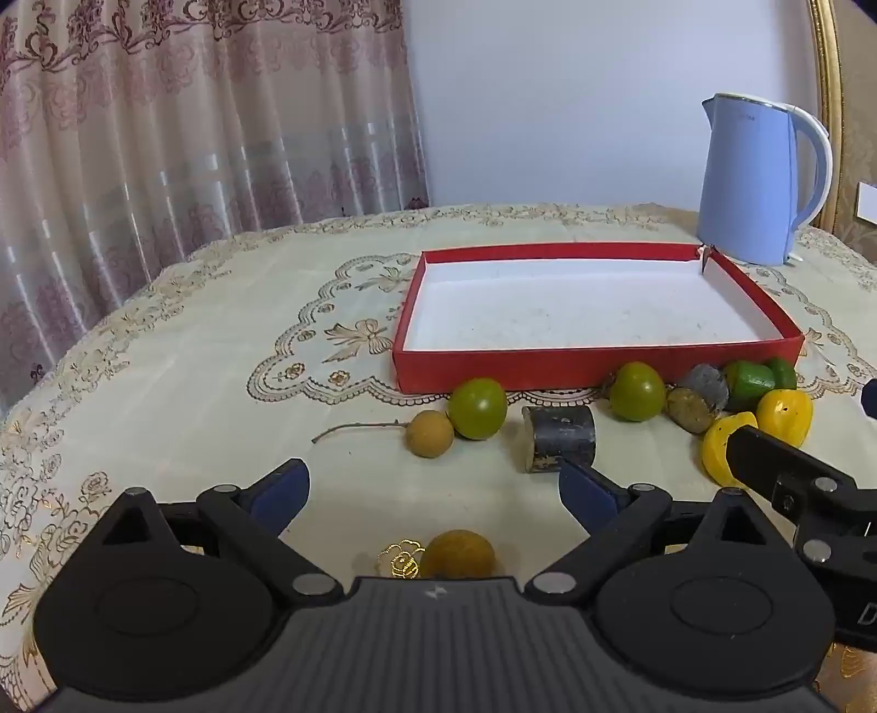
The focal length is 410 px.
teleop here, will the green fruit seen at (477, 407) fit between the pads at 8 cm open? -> Yes.
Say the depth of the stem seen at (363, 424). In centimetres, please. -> 25.6 cm.
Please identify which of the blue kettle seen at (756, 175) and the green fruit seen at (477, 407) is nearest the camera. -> The green fruit.
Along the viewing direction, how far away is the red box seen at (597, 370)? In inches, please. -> 9.7 in.
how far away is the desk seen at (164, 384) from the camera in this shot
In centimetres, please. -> 32.1 cm.
